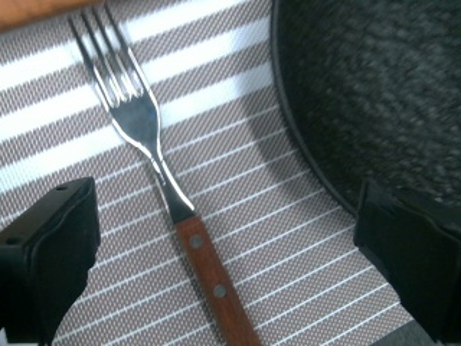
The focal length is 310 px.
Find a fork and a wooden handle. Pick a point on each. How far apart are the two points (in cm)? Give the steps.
Fork: pixel (126, 94), depth ≈ 15.6 cm
Wooden handle: pixel (238, 332), depth ≈ 15.4 cm
Gap across the image ≈ 13.0 cm
Depth gap = 15.6 - 15.4 = 0.2 cm
Total distance = √(gap across the image² + depth gap²) = √(13.0² + 0.2²) = 13.0 cm
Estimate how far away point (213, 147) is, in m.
0.162
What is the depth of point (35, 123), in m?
0.151
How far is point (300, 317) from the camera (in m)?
0.166
